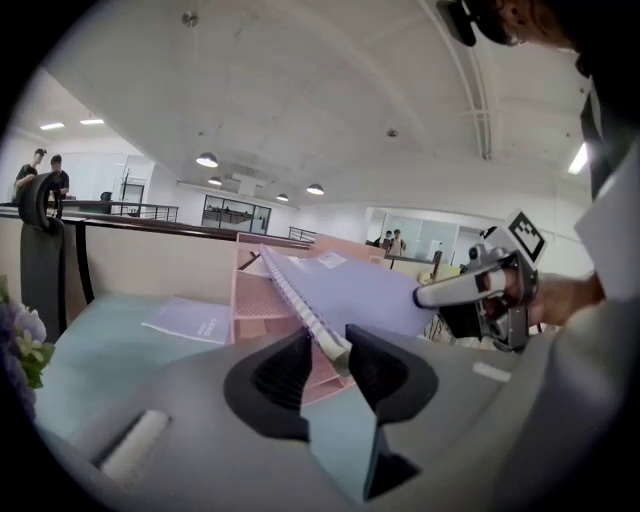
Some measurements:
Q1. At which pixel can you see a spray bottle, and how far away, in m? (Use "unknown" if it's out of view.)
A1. unknown

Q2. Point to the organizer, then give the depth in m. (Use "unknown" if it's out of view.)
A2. [255, 300], 0.16 meters

